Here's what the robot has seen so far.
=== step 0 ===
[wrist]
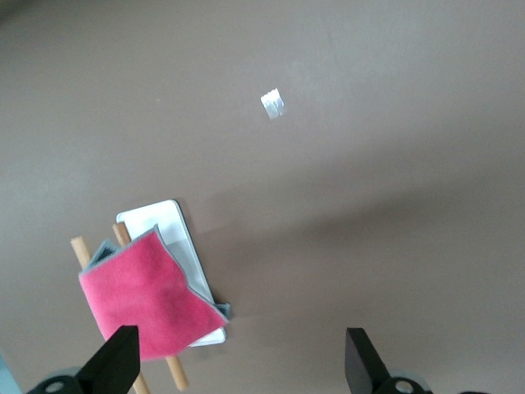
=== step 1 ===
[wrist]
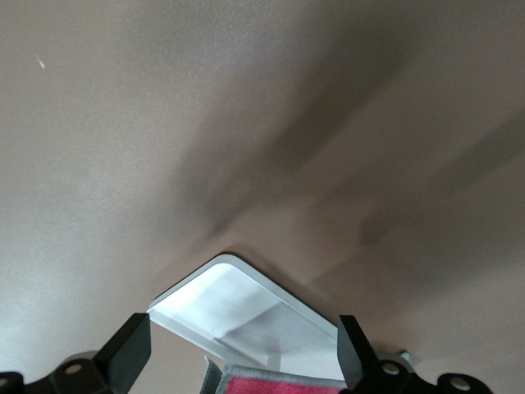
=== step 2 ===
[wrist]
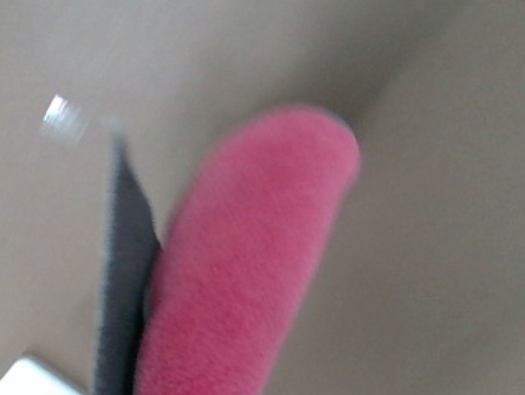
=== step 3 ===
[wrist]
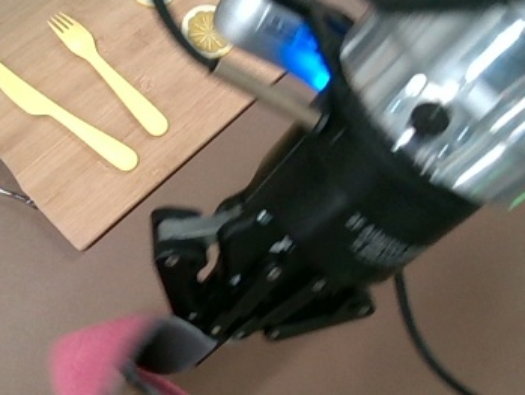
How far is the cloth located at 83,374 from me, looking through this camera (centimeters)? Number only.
19.9
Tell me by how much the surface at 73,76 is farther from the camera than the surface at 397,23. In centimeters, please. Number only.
33.2
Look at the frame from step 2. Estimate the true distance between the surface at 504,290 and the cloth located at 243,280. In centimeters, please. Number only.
35.8
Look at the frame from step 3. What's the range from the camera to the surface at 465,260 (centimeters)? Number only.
66.2
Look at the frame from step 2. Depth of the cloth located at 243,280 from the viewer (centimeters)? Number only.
21.3
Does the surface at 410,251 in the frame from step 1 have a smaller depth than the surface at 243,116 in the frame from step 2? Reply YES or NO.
YES.
